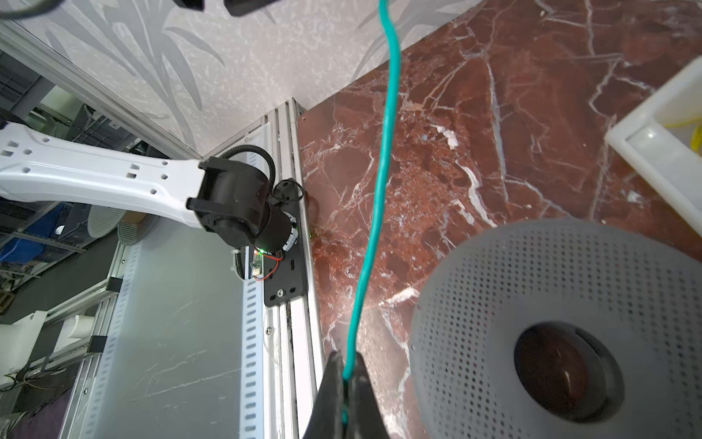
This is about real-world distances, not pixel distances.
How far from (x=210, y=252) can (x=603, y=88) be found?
24.06 inches

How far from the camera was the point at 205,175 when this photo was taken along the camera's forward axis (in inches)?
11.06

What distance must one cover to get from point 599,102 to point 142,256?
84.3 cm

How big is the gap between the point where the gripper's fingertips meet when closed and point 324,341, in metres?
0.234

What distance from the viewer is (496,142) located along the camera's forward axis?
308mm

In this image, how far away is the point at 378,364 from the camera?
0.892ft

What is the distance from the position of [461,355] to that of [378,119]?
0.343 meters

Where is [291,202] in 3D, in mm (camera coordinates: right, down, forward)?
(-83, -29, 411)

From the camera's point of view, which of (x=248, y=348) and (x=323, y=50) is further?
(x=323, y=50)

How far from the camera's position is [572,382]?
0.202 metres

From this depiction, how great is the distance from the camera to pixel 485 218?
0.918 ft

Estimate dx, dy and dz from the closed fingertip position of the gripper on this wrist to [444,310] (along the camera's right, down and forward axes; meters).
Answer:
(0.085, 0.018, 0.108)

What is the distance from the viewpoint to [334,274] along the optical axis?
0.339 m

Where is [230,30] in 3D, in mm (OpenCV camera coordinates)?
(-198, -320, 442)

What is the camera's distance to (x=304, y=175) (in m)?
0.443

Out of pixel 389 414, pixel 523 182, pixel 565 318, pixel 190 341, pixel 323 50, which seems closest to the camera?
pixel 565 318

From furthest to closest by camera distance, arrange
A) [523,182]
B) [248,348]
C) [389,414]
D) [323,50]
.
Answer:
[323,50], [248,348], [523,182], [389,414]

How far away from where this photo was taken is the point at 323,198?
40.1cm

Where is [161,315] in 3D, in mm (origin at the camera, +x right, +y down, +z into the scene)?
(-342, 167, 468)

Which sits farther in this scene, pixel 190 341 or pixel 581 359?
pixel 190 341

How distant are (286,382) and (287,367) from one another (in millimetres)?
15

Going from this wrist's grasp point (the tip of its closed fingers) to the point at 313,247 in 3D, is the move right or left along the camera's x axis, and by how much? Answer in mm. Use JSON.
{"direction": "left", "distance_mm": 43}

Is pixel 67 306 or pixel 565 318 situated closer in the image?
pixel 565 318

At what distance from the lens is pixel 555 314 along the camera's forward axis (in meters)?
0.172

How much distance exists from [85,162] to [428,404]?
1.259 feet

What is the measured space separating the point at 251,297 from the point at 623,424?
39.0 centimetres

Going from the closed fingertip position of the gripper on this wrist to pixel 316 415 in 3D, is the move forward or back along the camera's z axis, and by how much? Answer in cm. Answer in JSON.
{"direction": "back", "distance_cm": 3.0}
